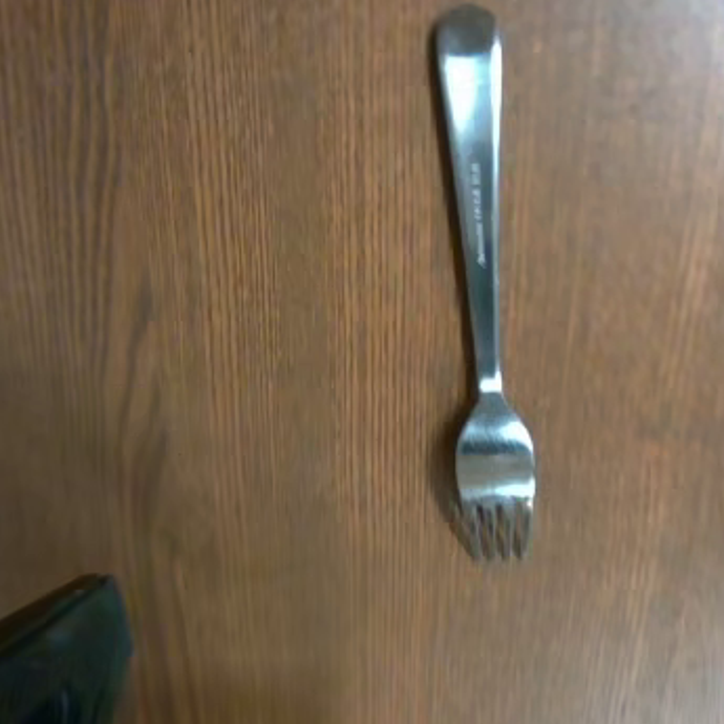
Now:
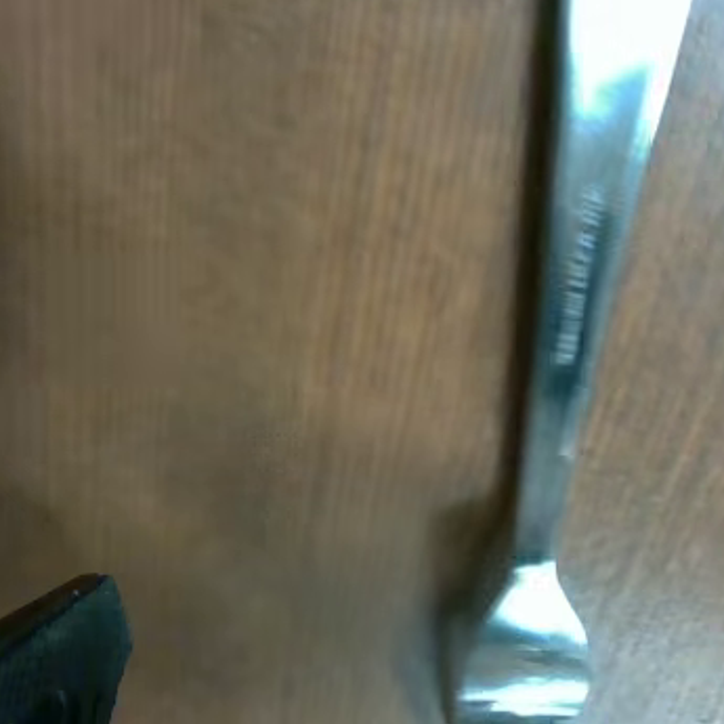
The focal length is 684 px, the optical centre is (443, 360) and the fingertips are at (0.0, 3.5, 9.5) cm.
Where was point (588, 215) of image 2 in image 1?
[476, 179]
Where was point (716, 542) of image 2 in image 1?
[610, 373]
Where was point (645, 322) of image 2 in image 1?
[526, 236]
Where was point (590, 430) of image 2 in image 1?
[511, 306]
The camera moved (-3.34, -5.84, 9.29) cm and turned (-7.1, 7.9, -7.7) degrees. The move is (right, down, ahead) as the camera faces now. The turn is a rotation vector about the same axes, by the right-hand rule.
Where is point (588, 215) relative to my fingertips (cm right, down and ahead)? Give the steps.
Match in image 1: (476, 179)
Lens distortion: small
Without the rotation = (476, 179) rotated by (7.1, -7.9, 7.7) degrees = (412, 85)
Shift in x = 412 - 588 = -176 px
Pixels from centre = 412 - 443 = -31 px
Depth = (focal length · move right - pixels from centre · move ahead) / shift = (684 · (-3.34) - (-31) · 9.29) / (-176) = (-2284.56 - (-287.99)) / (-176) = -1996.57 / (-176) = 11.3 cm
Right of the camera = (x - centre x) · depth / focal length = (588 - 443) · 11.3 / 684 = 2.4 cm
Down from the camera = (y - centre y) · depth / focal length = (215 - 360) · 11.3 / 684 = -2.4 cm
From the fingertips = (right, down, depth) - fingertips = (2.4, -2.4, 11.3) - (0.0, 3.5, 9.5) = (2.4, -5.9, 1.8) cm
Between the fingers? no
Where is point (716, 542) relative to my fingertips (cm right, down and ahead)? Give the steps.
Match in image 1: (610, 373)
Lens distortion: small
Without the rotation = (610, 373) rotated by (7.1, -7.9, 7.7) degrees = (516, 304)
Shift in y = 304 - 542 = -238 px
Pixels from centre = 304 - 360 = -56 px
Depth = (focal length · move down - pixels from centre · move ahead) / shift = (684 · (-5.84) - (-56) · 9.29) / (-238) = (-3994.56 - (-520.24)) / (-238) = -3474.32 / (-238) = 14.6 cm
Right of the camera = (x - centre x) · depth / focal length = (716 - 443) · 14.6 / 684 = 5.8 cm
Down from the camera = (y - centre y) · depth / focal length = (542 - 360) · 14.6 / 684 = 3.9 cm
From the fingertips = (right, down, depth) - fingertips = (5.8, 3.9, 14.6) - (0.0, 3.5, 9.5) = (5.8, 0.4, 5.1) cm
Between the fingers? no
